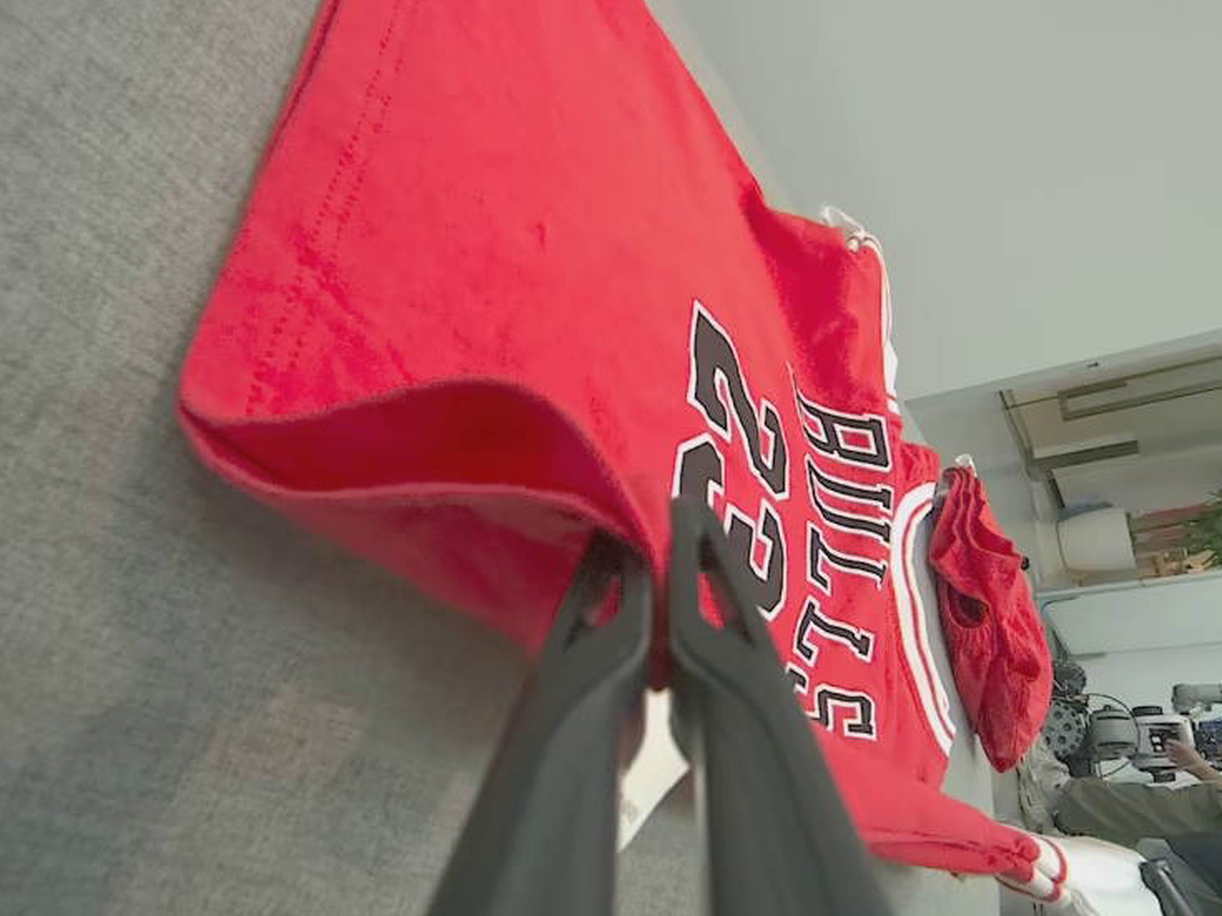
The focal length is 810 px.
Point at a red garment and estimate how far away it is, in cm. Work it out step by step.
Location: (983, 587)
Endpoints: (953, 471), (1023, 751)
Span in pixels = √((1023 - 953)² + (751 - 471)²) = 289 px
Real span ≈ 18.6 cm
Depth = focal length · real span / span in pixels = 810 · 18.6 / 289 = 52.1 cm
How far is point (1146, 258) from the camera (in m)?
0.797
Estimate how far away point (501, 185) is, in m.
0.194
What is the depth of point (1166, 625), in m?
3.052
